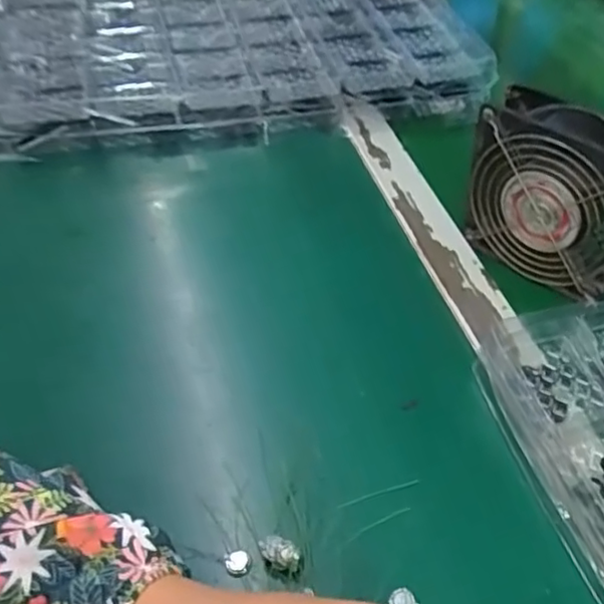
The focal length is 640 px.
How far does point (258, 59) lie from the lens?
0.644 metres

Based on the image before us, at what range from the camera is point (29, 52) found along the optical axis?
26.29 inches

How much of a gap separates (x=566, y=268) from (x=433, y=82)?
9.95 inches

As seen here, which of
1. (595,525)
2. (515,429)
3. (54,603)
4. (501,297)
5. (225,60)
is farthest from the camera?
(225,60)

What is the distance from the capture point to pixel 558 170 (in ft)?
1.338

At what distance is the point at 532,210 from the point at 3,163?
17.04 inches

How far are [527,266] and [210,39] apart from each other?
1.325 feet

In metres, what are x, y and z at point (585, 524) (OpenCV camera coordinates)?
(0.152, 0.119, 0.320)

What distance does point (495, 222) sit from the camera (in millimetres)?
474

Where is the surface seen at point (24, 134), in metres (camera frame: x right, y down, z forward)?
(-0.221, -0.132, 0.566)

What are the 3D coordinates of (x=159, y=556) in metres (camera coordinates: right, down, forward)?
(-0.057, 0.103, 0.259)

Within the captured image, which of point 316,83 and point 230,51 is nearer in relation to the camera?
point 316,83

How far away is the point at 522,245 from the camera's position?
1.497 ft

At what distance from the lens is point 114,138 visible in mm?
587

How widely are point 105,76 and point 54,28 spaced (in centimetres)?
14.5

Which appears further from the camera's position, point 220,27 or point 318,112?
point 220,27

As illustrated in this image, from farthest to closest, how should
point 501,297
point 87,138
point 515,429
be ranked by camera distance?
1. point 87,138
2. point 501,297
3. point 515,429

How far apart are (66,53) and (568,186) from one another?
492 millimetres

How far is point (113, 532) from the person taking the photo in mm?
261

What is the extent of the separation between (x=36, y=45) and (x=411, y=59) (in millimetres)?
360

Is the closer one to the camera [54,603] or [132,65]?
[54,603]

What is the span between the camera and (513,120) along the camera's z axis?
42.1 centimetres

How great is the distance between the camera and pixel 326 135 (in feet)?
1.961
